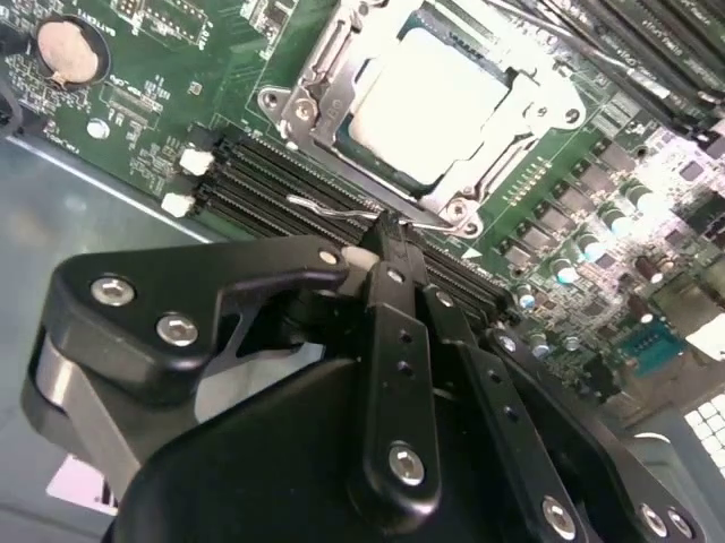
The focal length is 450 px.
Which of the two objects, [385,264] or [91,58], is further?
[91,58]

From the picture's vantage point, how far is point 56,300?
0.066 meters

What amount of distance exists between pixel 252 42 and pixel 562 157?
12.0cm

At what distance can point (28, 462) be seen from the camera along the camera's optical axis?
102mm

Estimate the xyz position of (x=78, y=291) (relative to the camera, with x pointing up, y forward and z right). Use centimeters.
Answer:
(-0.3, 6.7, -4.2)

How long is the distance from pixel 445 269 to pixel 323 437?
0.137 m

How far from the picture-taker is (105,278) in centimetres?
7.2

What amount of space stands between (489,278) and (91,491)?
16.3 cm

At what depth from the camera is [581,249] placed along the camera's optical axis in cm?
18.5

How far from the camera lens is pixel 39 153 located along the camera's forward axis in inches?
6.77

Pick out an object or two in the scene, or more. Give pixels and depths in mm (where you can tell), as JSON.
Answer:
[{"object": "cpu", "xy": [425, 102], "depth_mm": 154}, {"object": "green board", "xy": [148, 102], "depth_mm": 166}, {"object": "thin wire lever", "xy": [301, 201]}, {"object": "cover", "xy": [327, 86], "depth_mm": 155}]

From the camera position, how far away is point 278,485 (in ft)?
0.193

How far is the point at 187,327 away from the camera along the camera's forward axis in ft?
0.233

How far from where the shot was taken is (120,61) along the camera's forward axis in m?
0.159

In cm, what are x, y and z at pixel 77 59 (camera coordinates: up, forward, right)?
(7.3, 15.4, -9.8)

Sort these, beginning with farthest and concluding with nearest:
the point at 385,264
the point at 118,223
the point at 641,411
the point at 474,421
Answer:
the point at 641,411, the point at 118,223, the point at 385,264, the point at 474,421

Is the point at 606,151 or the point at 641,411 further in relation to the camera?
the point at 641,411

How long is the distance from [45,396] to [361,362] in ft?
0.176
